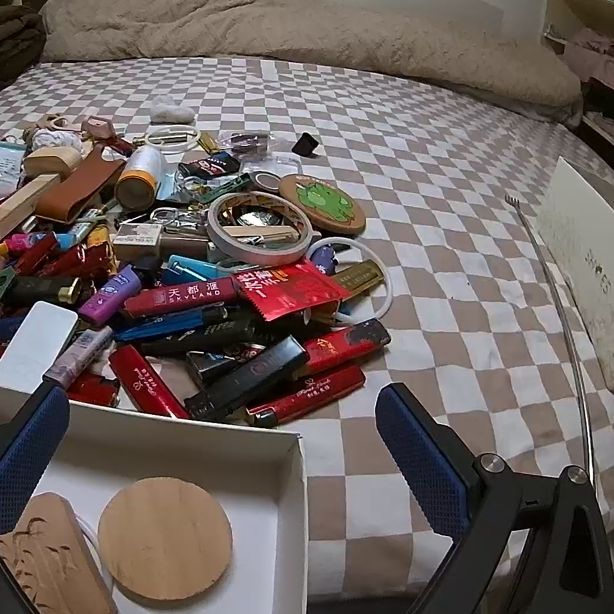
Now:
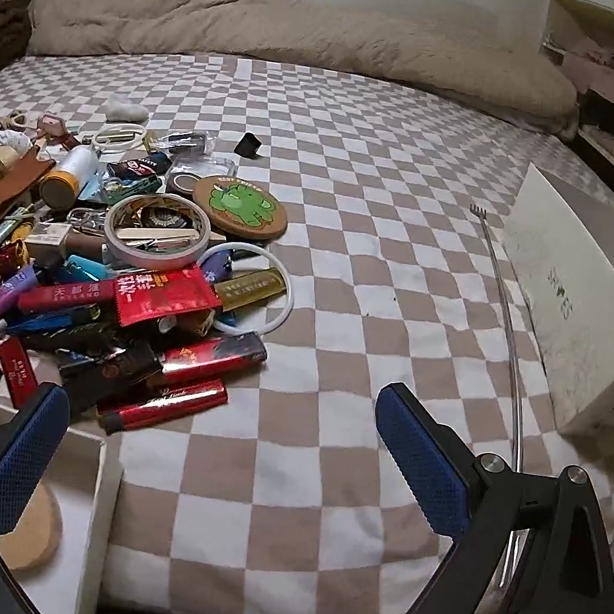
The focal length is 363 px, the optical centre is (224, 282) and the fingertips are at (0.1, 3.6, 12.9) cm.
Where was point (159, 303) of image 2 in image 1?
[295, 297]
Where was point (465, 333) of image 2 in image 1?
[526, 310]
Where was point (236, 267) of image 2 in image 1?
[338, 260]
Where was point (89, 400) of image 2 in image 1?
[237, 400]
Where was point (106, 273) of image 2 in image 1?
[218, 272]
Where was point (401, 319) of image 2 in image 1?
[478, 301]
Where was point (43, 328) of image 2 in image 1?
[167, 332]
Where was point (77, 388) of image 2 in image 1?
[223, 388]
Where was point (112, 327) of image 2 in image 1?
[252, 324]
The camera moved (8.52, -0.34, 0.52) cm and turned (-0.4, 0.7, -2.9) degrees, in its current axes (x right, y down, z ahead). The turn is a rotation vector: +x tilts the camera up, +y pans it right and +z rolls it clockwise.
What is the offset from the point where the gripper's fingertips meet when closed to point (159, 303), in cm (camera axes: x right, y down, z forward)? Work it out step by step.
Same point in image 1: (295, 297)
Lens distortion: small
Corrected for the turn = (295, 297) rotated by (0.4, -0.7, 2.9) degrees = (290, 298)
Shift in x = 290 − 159 = 131 px
Pixels from centre = 290 − 224 = 66 px
Depth = (focal length × move right − pixels from centre × move ahead) ÷ shift = (363 × 8.52 − 66 × 0.52) ÷ 131 = (3092.76 − 34.32) ÷ 131 = 3058.44 ÷ 131 = 23.3 cm
Right of the camera = (x − centre x) × depth ÷ focal length = (159 − 224) × 23.3 ÷ 363 = -4.2 cm
Down from the camera = (y − centre y) × depth ÷ focal length = (303 − 282) × 23.3 ÷ 363 = 1.3 cm
From the fingertips = (right, down, depth) − fingertips = (-4.2, 1.3, 23.3) − (0.1, 3.6, 12.9) = (-4.3, -2.3, 10.4) cm
Would closing now pinch that exact spot? no
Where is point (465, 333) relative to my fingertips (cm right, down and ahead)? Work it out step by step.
Same point in image 1: (526, 310)
Lens distortion: too large to triangulate
Depth by eye ≈ 26.7 cm
Right of the camera ≈ 21.3 cm
Down from the camera ≈ 4.5 cm
From the fingertips = (right, down, depth) − fingertips = (21.3, 4.5, 26.7) − (0.1, 3.6, 12.9) = (21.2, 0.9, 13.8) cm
Would closing now pinch that exact spot? no
